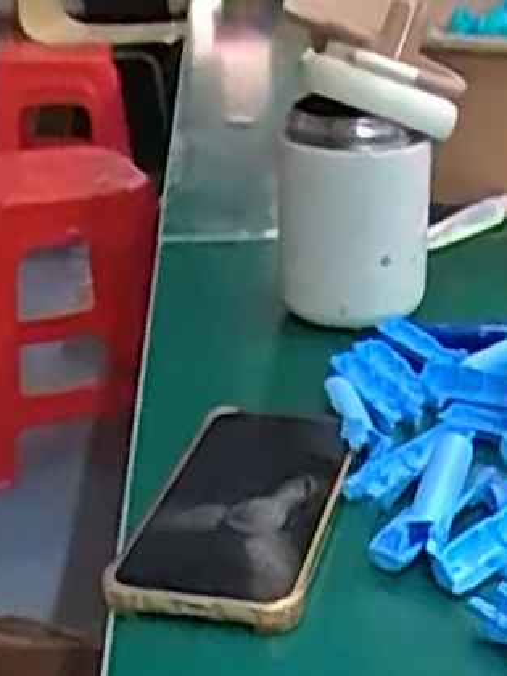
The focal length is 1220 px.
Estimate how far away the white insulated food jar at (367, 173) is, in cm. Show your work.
Opposite edges: (380, 73), (333, 327)
True size ~ 14.1 cm
Size in pixels = sqrt((380 - 333)**2 + (327 - 73)**2) = 258 px
Depth = focal length * true size / size in pixels = 1220 * 14.1 / 258 = 66.7 cm
